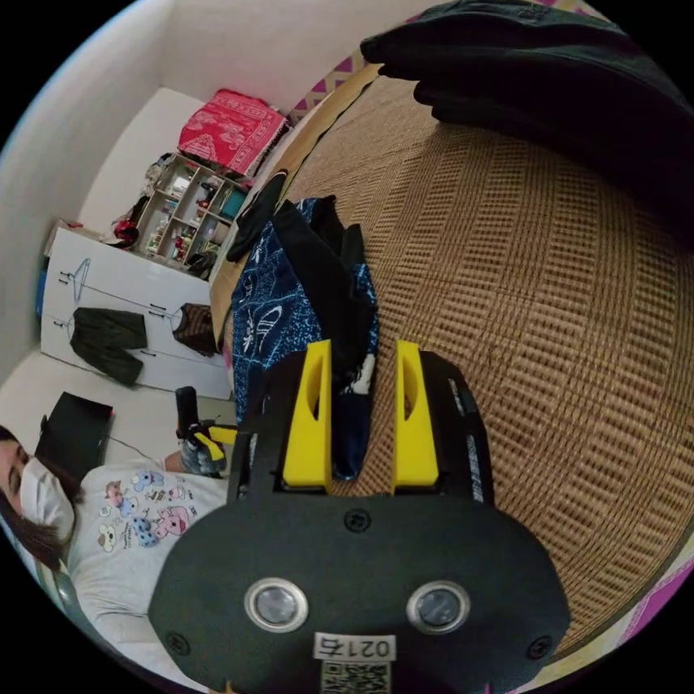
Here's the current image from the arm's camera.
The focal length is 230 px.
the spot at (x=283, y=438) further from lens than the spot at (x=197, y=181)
Nope
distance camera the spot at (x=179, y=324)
About 2.0 m
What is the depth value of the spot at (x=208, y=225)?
About 2.2 m
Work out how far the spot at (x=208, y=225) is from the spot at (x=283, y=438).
About 3.1 m
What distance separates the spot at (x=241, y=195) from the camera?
About 2.2 m
